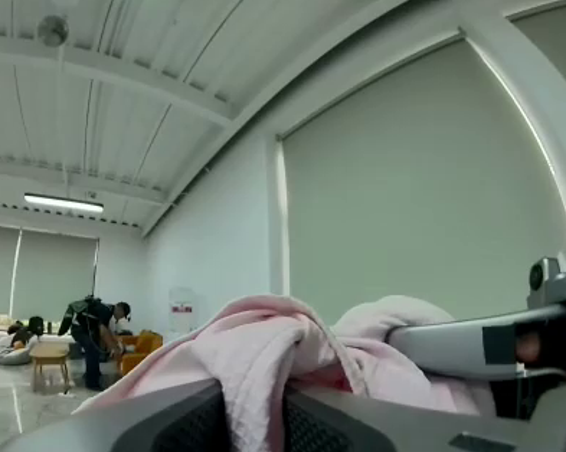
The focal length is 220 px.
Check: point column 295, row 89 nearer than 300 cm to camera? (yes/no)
yes
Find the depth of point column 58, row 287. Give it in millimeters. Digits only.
2960
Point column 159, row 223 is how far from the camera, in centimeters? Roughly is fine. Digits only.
396
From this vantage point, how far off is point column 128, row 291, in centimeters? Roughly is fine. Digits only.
368
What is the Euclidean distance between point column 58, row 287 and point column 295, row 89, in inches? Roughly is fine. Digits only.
210
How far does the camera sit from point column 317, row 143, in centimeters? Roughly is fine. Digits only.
166
